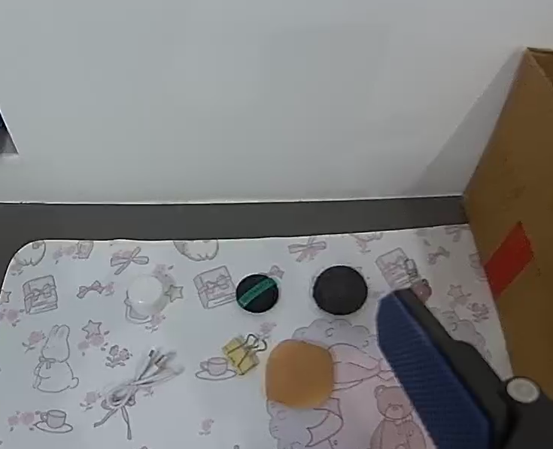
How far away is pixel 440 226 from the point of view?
1.689 ft

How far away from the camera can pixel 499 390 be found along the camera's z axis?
0.077 meters

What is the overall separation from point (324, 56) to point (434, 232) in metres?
0.249

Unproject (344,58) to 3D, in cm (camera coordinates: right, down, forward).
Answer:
(6.1, -13.7, 37.0)

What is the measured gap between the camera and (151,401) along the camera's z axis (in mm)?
380

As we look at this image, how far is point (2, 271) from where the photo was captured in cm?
43.7

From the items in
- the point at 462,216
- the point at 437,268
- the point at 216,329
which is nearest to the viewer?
the point at 216,329

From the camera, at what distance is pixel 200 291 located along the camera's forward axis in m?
0.449

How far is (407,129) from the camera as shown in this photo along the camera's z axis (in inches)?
17.56

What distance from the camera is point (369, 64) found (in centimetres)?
37.8

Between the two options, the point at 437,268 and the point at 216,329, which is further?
the point at 437,268

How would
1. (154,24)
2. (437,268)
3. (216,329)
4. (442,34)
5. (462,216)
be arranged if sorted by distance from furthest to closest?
(462,216)
(437,268)
(216,329)
(442,34)
(154,24)

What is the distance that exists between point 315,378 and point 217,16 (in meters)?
0.310

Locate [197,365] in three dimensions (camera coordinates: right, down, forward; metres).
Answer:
(-0.068, 0.130, 0.406)

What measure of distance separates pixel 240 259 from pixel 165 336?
0.366ft

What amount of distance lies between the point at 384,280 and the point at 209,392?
0.206 meters

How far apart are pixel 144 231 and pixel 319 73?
0.249 m

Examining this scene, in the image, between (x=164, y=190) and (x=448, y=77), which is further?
(x=164, y=190)

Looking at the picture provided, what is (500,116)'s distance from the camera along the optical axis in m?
0.430

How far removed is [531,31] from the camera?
1.167 feet

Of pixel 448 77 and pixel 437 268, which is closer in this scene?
pixel 448 77

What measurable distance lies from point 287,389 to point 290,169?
0.222 m

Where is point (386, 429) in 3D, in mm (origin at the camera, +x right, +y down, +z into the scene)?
(105, 184, 381)
